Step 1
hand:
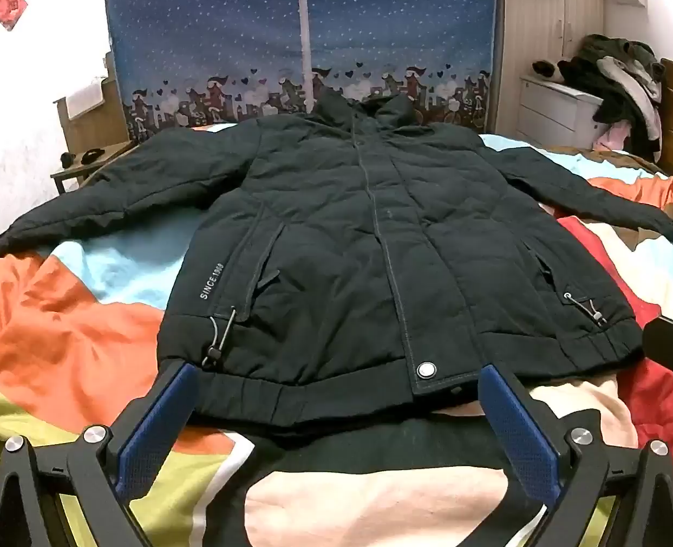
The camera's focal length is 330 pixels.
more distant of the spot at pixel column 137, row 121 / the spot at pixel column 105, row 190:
spot at pixel column 137, row 121
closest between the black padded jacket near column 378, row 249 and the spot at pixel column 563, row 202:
black padded jacket near column 378, row 249
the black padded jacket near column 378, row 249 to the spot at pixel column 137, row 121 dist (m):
1.264
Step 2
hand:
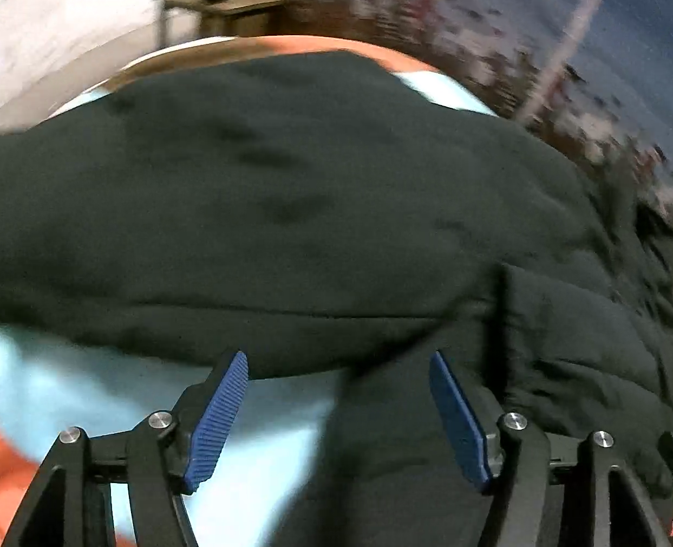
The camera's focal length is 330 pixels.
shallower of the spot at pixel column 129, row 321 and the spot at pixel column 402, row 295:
spot at pixel column 129, row 321
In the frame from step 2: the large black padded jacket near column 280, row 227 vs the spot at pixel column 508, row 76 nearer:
large black padded jacket near column 280, row 227
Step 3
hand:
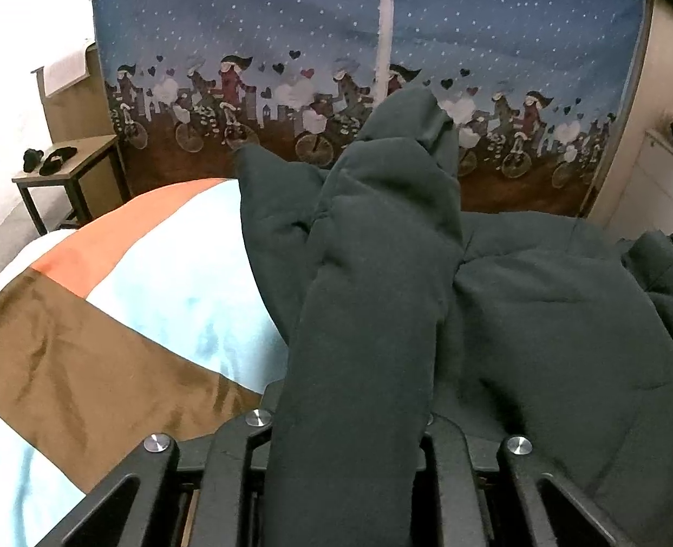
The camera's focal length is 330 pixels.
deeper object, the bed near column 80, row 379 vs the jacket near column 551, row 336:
bed
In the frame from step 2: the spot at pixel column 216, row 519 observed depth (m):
0.164
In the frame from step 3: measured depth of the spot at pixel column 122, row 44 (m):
0.579
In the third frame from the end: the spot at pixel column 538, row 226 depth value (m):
0.415
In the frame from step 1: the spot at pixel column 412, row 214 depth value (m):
0.431
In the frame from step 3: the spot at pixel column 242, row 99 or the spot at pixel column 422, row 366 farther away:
spot at pixel column 242, row 99
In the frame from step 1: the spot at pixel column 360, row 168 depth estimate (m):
0.544
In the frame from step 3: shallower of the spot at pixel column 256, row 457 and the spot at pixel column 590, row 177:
spot at pixel column 256, row 457
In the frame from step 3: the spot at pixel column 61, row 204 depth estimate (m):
0.959
